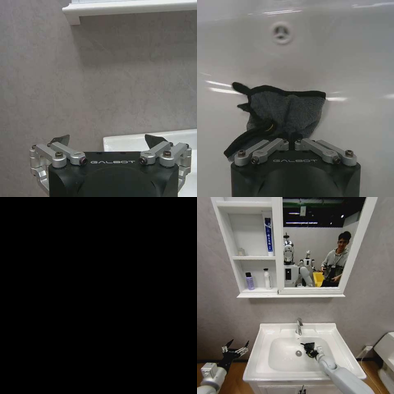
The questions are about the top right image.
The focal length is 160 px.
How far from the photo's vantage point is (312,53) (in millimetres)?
216

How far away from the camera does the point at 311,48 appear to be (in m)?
0.213

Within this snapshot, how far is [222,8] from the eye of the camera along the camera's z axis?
0.210 m

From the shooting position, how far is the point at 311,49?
0.701 feet

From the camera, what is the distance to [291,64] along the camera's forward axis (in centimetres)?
22.8

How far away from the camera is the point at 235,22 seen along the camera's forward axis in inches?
8.13

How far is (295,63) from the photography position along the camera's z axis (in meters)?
0.226

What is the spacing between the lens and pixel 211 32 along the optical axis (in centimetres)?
21.6
